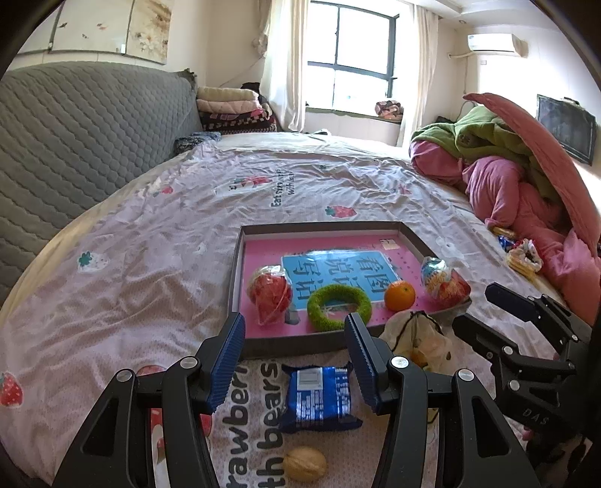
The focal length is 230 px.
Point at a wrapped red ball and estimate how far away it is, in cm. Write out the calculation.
Location: (269, 293)
Endpoints: (260, 268), (279, 319)
Size in pixels = √((279 − 260)² + (319 − 268)²) = 54 px
Actual size ≈ 5.9 cm
Distance = focal length × actual size / size in pixels = 230 × 5.9 / 54 = 25.1 cm
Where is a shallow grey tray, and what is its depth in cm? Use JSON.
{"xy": [237, 277], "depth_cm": 30.0}
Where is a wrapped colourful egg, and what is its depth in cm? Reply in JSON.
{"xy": [443, 280], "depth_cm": 24.6}
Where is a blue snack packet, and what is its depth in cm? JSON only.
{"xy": [319, 398], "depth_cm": 16.2}
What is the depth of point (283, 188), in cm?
58.1
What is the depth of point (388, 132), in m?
2.572
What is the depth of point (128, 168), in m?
0.693
